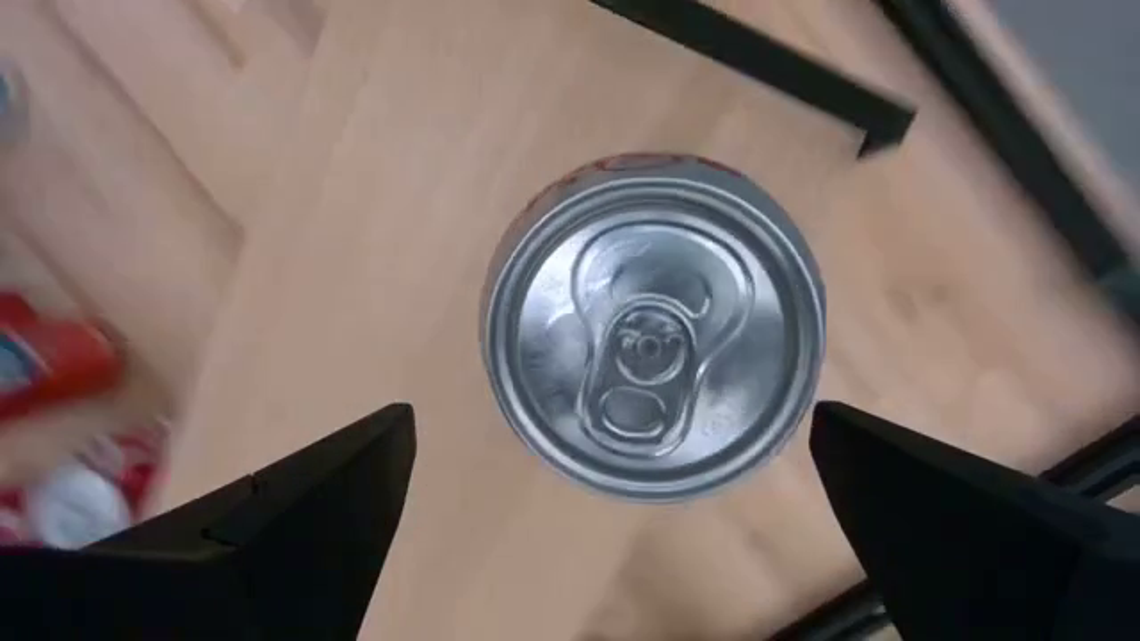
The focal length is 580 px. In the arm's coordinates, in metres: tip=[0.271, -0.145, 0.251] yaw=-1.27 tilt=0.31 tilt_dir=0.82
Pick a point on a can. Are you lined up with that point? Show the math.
Can: at (658, 324)
Spot straight below the gripper: (624, 408)
Gap right in the image ~ 0.008 m
Gap up in the image ~ 0.018 m
Image right, in the arm's axes = (cos(yaw), sin(yaw)) = (cos(-1.27), sin(-1.27)) = (0.296, -0.955)
Image up, in the arm's axes = (-sin(yaw), cos(yaw)) = (0.955, 0.296)
Move = gap right * image right + gap up * image up = 0.008 * (0.296, -0.955) + 0.018 * (0.955, 0.296) = (0.020, -0.002) m
Target = tip + move = (0.271, -0.145) + (0.020, -0.002) = (0.291, -0.147) m
Length of the move = sqrt(0.020**2 + (-0.002)**2) = 0.02010 m
Lined up (within 0.02 m)? 0.02010 >= 0.02, so no
